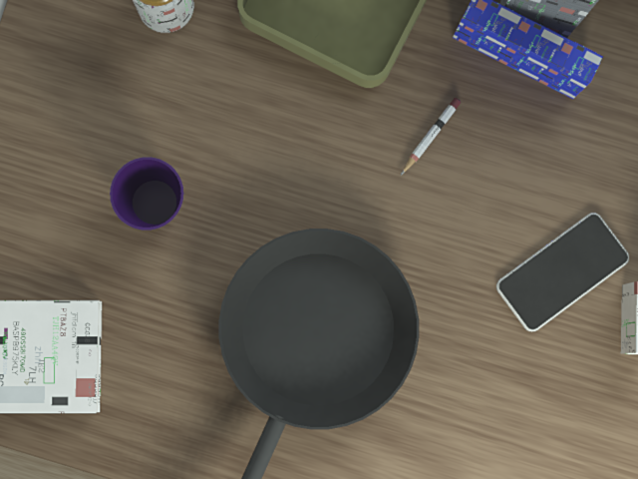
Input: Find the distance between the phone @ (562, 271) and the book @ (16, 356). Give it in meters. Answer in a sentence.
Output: The distance is about 0.67 m.
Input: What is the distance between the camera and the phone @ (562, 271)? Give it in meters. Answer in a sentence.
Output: The depth is 1.50 m.
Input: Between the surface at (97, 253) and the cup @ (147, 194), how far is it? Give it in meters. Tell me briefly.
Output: About 0.10 m.
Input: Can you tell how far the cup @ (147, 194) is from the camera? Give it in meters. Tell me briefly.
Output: 1.50 m from the camera.
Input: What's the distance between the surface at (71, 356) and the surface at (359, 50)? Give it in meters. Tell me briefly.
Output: Approximately 0.52 m.
